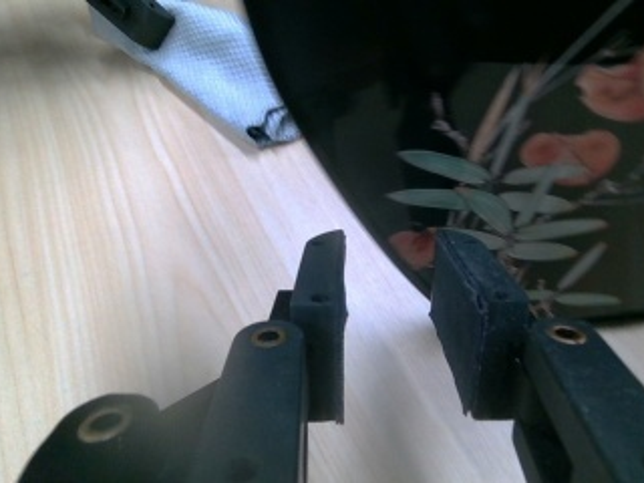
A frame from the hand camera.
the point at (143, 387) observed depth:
14.6 centimetres
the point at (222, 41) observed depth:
21.8 centimetres
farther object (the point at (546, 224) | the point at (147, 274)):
the point at (147, 274)
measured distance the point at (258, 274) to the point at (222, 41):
12.6 centimetres
